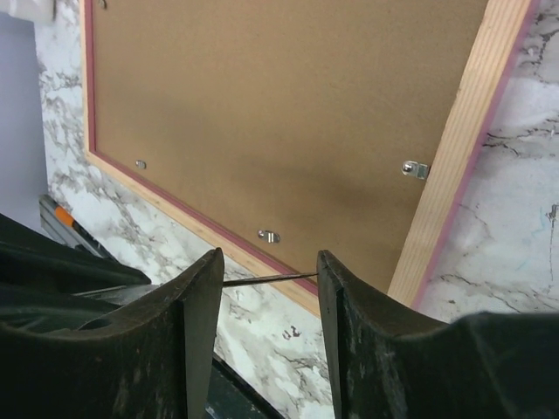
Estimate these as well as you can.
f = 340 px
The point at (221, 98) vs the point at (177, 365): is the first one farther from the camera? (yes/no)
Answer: yes
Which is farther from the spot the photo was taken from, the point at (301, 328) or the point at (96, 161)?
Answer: the point at (96, 161)
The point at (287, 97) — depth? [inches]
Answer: ~9.0 inches
